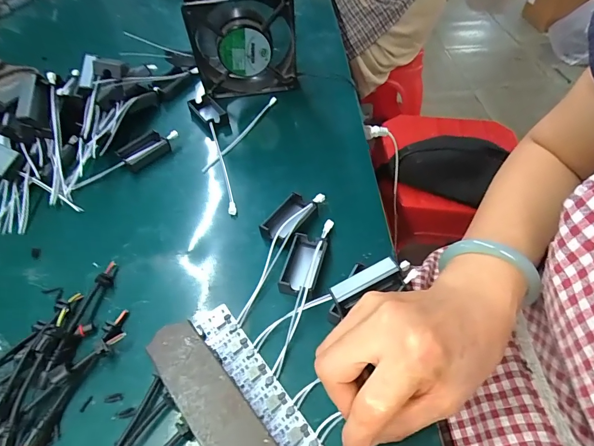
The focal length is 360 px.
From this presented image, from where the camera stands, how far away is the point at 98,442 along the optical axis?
0.777 ft

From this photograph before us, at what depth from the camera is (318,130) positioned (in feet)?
1.441

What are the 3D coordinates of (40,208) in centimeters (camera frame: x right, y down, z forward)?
(-25.6, -1.4, 36.1)

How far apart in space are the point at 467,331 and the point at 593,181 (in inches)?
3.97

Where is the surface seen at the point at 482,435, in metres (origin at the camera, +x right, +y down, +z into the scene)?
(0.134, 0.154, 0.262)

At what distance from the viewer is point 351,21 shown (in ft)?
2.954

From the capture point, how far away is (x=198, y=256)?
32.3 centimetres

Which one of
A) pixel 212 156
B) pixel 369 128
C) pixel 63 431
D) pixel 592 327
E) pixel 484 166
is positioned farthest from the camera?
pixel 484 166

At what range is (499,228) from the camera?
0.285 metres

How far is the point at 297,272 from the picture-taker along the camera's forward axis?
31.9 cm

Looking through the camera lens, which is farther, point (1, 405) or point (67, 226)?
point (67, 226)

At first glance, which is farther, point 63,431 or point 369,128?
point 369,128

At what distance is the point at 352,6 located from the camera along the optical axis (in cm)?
88.6

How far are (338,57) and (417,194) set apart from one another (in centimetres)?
28.2

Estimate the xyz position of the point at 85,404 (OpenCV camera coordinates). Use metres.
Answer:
(-0.147, 0.127, 0.252)

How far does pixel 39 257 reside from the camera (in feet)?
1.073

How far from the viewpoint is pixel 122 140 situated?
401 mm

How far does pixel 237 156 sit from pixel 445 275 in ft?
0.843

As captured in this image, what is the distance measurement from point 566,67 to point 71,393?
7.278 feet

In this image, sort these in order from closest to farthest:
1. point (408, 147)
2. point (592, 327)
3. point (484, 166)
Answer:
1. point (592, 327)
2. point (484, 166)
3. point (408, 147)

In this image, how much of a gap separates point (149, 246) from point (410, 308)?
0.238 meters

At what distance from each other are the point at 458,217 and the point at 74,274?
594 mm

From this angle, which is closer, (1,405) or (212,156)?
(1,405)
